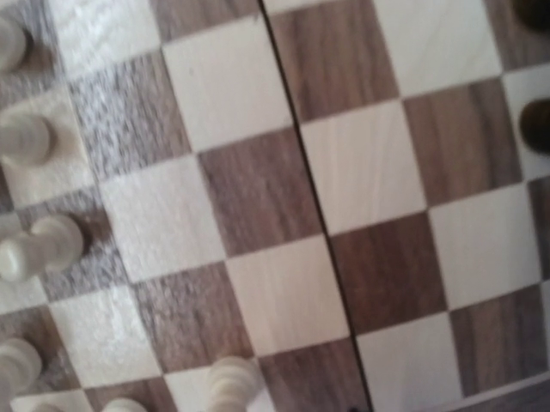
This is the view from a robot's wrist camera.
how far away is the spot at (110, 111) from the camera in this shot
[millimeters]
The spot at (110, 111) sits about 117 millimeters away.

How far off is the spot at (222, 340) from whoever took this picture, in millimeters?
It's 124 millimeters away.

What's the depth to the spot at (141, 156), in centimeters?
I'd estimate 11.8 centimeters.

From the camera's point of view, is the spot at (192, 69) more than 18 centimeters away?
no

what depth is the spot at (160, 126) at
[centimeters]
11.6 centimeters, roughly.

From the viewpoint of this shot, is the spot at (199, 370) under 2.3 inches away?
no

